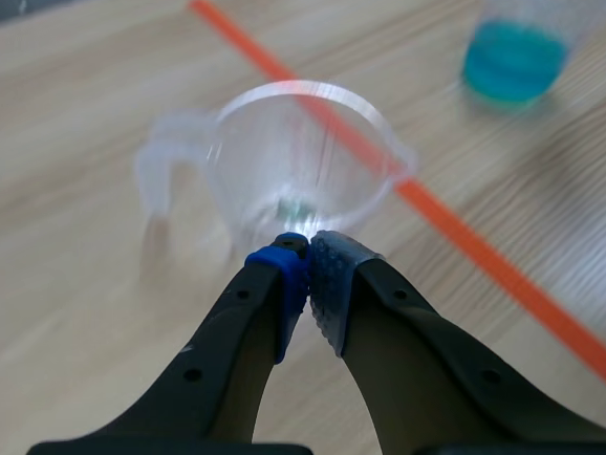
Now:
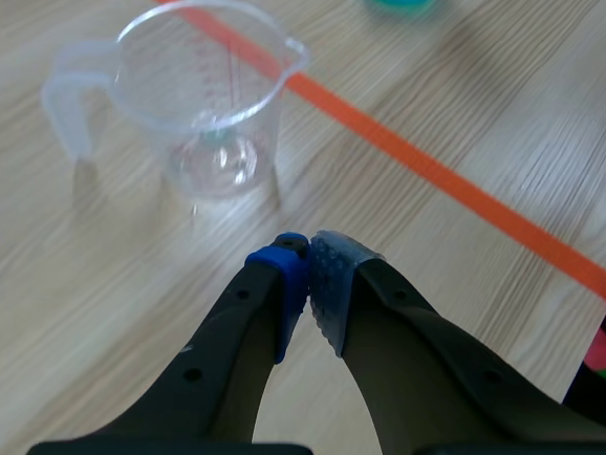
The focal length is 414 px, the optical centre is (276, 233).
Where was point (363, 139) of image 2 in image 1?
[447, 241]
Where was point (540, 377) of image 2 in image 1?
out of view
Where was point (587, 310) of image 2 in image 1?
out of view
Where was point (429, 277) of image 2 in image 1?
hidden
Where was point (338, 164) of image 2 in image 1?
[418, 263]
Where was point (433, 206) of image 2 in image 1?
[519, 330]
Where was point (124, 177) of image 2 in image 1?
[195, 240]
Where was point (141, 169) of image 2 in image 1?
[213, 234]
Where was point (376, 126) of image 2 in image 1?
[464, 228]
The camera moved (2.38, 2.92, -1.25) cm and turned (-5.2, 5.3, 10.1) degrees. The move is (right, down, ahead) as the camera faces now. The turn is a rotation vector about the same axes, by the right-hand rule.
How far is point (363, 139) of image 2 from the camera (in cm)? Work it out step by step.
Same point in image 1: (447, 241)
Lens distortion: small
With the camera's turn undone = (447, 241) rotated by (5.2, -5.3, -10.1) degrees = (400, 178)
Disparity in y = 178 - 139 = 39 px
Pixels from centre = 178 - 233 = -55 px
Depth = (focal length * move down - pixels from centre * move ahead) / disparity = (414 * 2.92 - (-55) * (-1.25)) / 39 = (1208.88 - 68.75) / 39 = 1140.13 / 39 = 29.2 cm
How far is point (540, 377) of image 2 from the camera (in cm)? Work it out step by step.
Same point in image 1: out of view, so can't triangulate
Estimated depth ~ 22.5 cm
